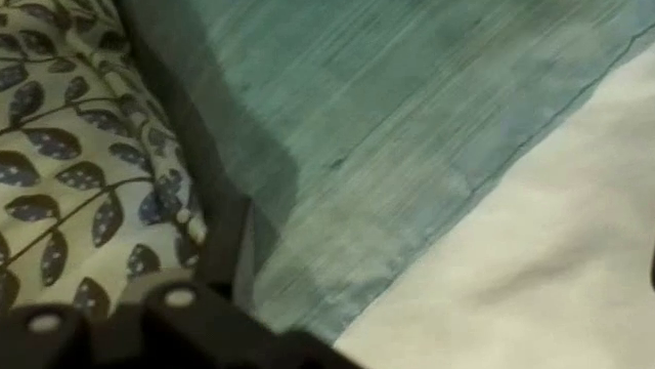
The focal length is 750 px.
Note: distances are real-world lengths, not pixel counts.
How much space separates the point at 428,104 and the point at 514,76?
0.116 feet

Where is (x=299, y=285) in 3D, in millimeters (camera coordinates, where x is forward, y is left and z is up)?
(300, 11, -40)

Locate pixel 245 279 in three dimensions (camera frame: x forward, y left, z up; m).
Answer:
(0.139, 0.015, -0.017)

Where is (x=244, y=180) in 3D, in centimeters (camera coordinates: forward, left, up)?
(30.9, 3.5, 0.2)

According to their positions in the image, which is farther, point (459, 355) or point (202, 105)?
point (459, 355)

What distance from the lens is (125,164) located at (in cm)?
27.6

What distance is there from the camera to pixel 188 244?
0.891ft

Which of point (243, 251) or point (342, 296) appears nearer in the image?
point (243, 251)

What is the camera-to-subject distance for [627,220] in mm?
363

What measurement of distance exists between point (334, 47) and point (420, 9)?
0.04 m

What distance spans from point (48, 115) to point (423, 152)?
14.6 centimetres

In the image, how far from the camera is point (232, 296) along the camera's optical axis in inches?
5.00

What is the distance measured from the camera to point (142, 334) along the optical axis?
113 millimetres

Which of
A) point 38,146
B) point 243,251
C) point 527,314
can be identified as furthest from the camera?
point 527,314

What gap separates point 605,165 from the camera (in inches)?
14.65

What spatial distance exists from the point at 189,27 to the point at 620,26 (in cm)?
18.3

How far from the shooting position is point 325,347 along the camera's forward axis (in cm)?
9.6

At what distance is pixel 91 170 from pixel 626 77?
0.877ft

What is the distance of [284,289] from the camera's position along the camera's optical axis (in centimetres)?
30.0

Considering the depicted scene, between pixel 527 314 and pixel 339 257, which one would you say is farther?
pixel 527 314

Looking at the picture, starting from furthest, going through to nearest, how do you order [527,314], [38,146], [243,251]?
1. [527,314]
2. [38,146]
3. [243,251]

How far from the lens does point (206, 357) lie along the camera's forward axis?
0.329ft
